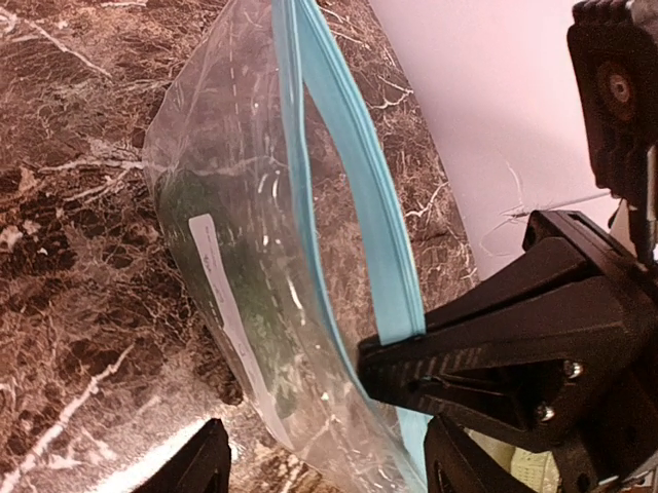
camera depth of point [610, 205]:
48.8 centimeters
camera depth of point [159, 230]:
21.7 centimeters
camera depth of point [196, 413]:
20.7 centimeters
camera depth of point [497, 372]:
11.0 centimeters
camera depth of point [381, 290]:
9.3 centimeters
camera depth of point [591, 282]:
8.1 centimeters
